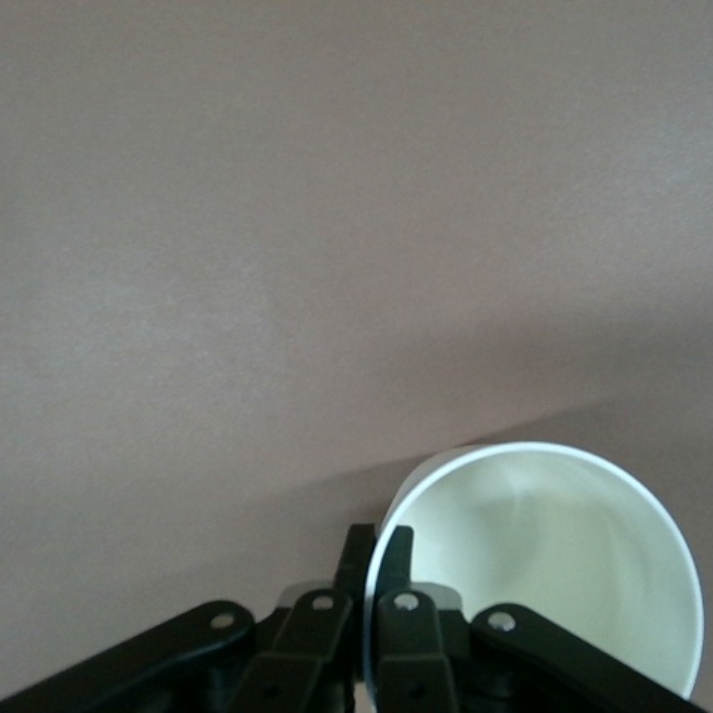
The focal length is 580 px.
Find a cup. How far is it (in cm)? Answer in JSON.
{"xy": [539, 526], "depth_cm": 20.4}
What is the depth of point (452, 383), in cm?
21.4
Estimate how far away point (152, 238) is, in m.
0.209
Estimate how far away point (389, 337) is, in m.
0.213
